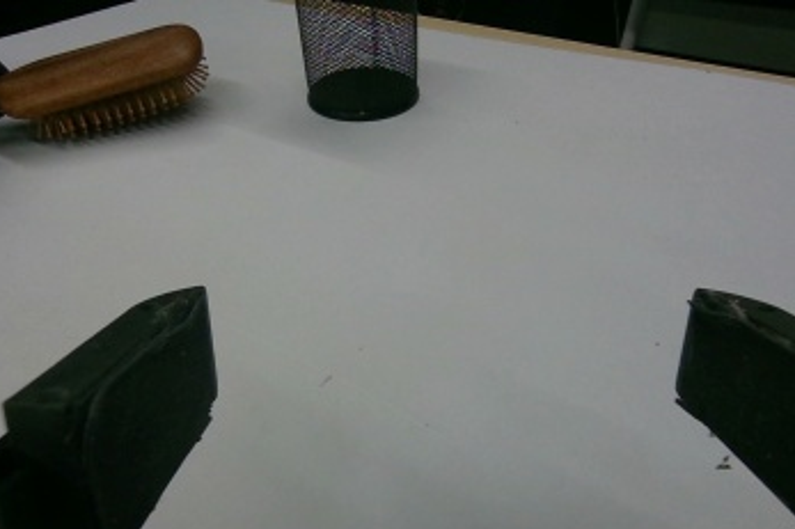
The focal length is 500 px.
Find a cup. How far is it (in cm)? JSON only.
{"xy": [358, 56], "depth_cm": 31.5}
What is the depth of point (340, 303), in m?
0.219
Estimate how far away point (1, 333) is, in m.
0.210
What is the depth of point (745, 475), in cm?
15.8
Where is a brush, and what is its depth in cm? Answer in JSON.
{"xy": [106, 69], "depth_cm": 31.9}
